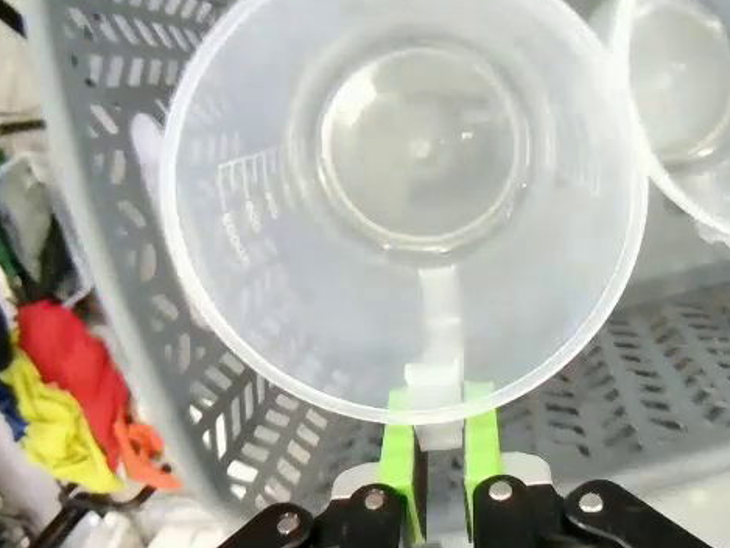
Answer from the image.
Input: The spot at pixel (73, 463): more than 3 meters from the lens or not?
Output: nope
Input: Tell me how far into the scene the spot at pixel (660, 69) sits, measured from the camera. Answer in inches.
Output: roughly 8.6 inches
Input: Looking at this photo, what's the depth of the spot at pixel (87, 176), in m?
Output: roughly 0.163 meters
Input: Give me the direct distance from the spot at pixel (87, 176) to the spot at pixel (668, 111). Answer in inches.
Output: roughly 9.3 inches
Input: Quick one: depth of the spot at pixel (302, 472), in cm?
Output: roughly 21.7 centimeters
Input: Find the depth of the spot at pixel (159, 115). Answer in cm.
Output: roughly 20.3 centimeters
